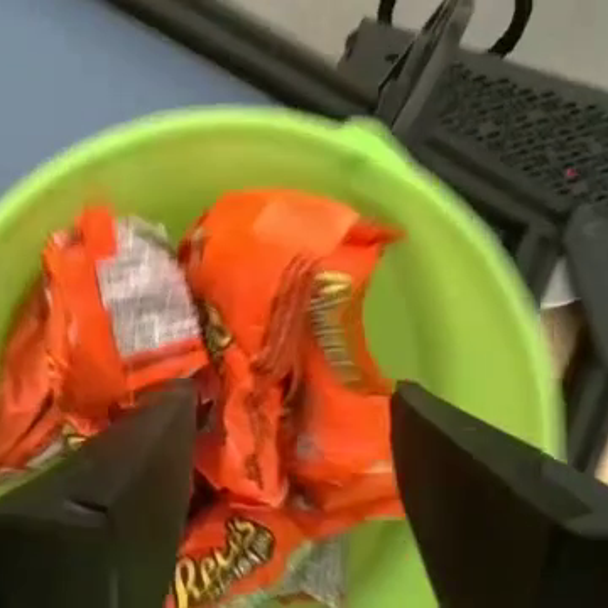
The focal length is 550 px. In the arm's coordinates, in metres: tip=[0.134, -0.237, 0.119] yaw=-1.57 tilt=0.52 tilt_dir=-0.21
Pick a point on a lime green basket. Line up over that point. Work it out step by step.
Lime green basket: at (260, 149)
Spot straight below the gripper: (285, 397)
Error right in the image ≈ -0.007 m
Error up in the image ≈ 0.056 m
Image right, in the arm's axes = (cos(yaw), sin(yaw)) = (cos(-1.57), sin(-1.57)) = (0.001, -1.000)
Image up, in the arm's axes = (-sin(yaw), cos(yaw)) = (1.000, 0.001)
Move = error right × image right + error up × image up = -0.007 × (0.001, -1.000) + 0.056 × (1.000, 0.001) = (0.056, 0.007) m
Target = tip + move = (0.134, -0.237) + (0.056, 0.007) = (0.190, -0.230) m
Distance to move = √(0.056² + 0.007²) = 0.056 m
Lined up before moving (within 0.02 m)? 0.056 ≥ 0.02, so no
